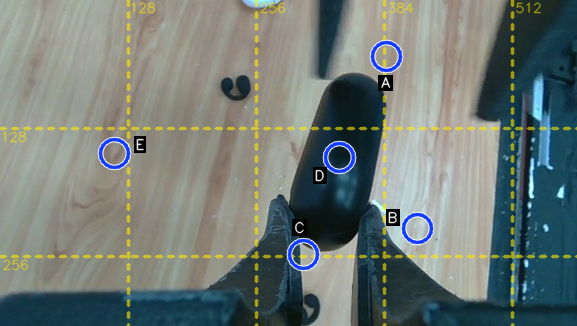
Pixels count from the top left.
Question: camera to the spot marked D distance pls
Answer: 4.9in

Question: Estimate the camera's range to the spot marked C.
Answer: 3.9in

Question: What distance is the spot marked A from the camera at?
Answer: 16.9in

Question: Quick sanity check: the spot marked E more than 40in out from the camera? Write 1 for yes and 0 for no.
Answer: 0

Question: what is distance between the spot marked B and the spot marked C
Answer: 12.5in

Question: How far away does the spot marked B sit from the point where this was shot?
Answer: 15.4in

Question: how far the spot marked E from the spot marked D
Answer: 12.0in

